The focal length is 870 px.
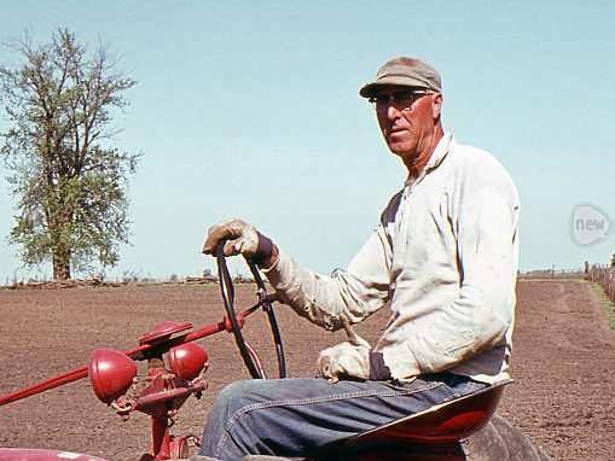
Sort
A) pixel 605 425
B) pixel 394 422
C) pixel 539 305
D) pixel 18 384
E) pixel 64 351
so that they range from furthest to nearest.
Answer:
pixel 539 305, pixel 64 351, pixel 18 384, pixel 605 425, pixel 394 422

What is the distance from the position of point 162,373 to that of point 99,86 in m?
34.7

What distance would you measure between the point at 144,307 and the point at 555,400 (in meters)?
14.2

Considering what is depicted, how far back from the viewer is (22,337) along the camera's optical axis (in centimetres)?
1609

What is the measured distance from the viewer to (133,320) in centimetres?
1961

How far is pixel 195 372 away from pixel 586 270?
72.7 m

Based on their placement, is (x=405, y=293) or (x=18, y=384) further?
(x=18, y=384)

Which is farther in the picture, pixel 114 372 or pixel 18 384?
pixel 18 384

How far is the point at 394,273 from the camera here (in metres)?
2.81

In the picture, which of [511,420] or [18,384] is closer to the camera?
[511,420]

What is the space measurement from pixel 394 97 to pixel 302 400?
103 cm

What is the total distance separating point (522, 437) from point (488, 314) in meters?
0.97

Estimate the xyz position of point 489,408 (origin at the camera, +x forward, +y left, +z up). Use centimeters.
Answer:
(248, -52, -51)

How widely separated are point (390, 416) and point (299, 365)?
10.6m

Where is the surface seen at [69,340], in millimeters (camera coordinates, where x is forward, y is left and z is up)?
(15774, 4218, -1964)

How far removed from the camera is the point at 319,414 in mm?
2425

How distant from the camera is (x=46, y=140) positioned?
35.5 metres

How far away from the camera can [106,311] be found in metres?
21.3

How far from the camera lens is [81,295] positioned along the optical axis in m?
26.0

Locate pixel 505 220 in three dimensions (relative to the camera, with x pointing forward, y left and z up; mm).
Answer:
(2423, -557, 29)

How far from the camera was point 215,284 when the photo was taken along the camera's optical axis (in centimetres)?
3453

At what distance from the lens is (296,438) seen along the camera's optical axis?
8.07 ft

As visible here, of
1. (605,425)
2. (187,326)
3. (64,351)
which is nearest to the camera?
(187,326)
